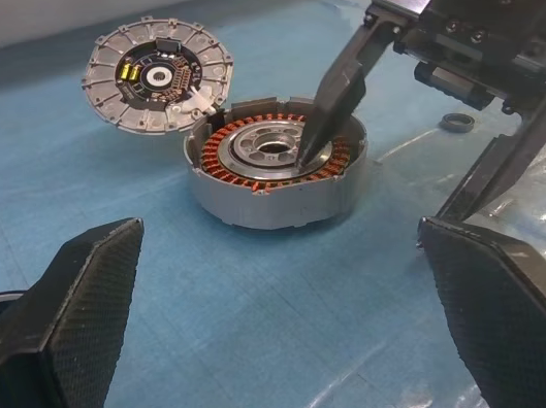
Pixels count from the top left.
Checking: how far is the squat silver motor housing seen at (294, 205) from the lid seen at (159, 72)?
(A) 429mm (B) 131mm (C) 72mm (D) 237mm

B

